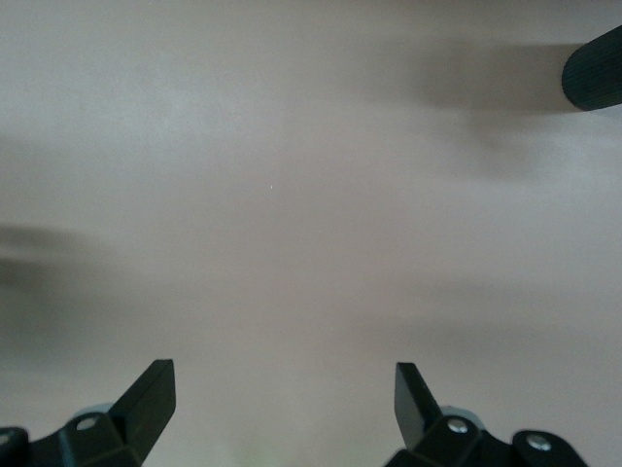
[request] Find the distance between the spot at pixel <442, 349> and the camera. Answer in a sentence.
[reply] The range from the camera to the spot at pixel <442, 349> is 618mm.
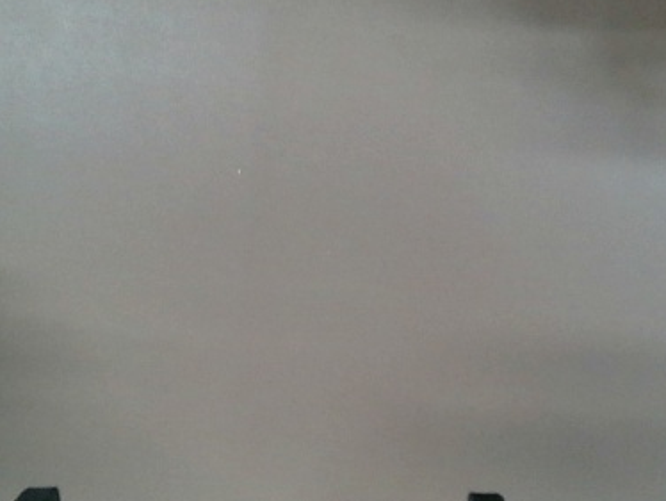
[request] Find the distance between the spot at pixel <497, 73> and the camera. Answer in a sentence.
[reply] The range from the camera to the spot at pixel <497, 73> is 574mm.
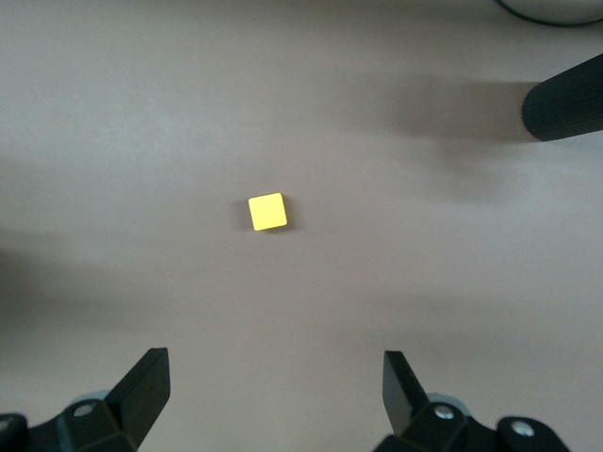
[request] Find the distance between the spot at pixel <237, 169> and the camera. Answer in a sentence.
[reply] The range from the camera to the spot at pixel <237, 169> is 595mm.
